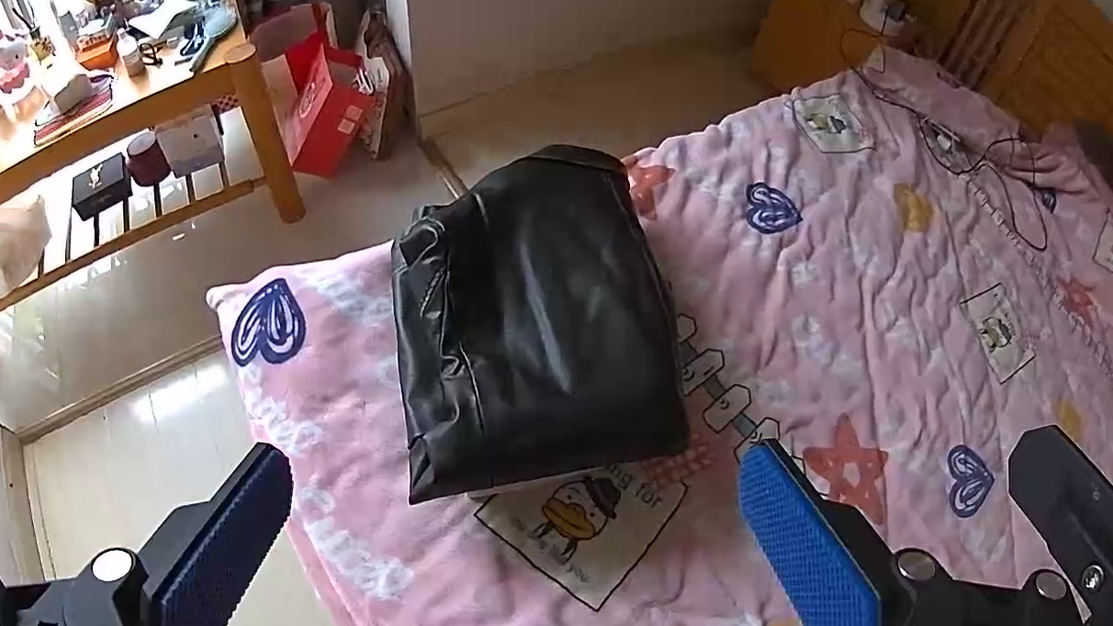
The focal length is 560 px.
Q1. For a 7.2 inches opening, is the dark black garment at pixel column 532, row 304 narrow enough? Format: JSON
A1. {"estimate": false}

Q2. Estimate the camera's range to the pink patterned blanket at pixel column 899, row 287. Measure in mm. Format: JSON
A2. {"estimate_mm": 785}

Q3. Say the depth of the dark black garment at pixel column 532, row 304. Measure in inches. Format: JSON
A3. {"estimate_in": 24.2}

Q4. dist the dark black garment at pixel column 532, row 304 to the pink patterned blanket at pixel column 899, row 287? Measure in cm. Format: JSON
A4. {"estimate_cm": 66.0}

